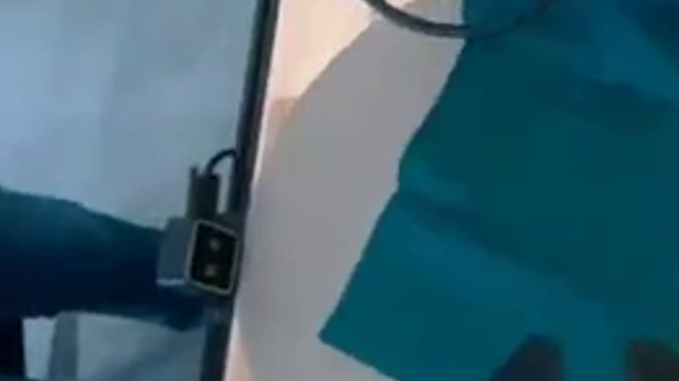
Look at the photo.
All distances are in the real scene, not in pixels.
So how far is the spot at column 104, row 180 from the spot at column 172, row 151? Answer: 17cm
Nearer to camera: the spot at column 314, row 294, or the spot at column 104, row 180? Answer: the spot at column 314, row 294
Is the spot at column 172, row 151 in front of the spot at column 441, row 55, as seen from the camera? Answer: no
what is distance between the spot at column 84, row 89 and the spot at column 314, row 294 Answer: 155cm
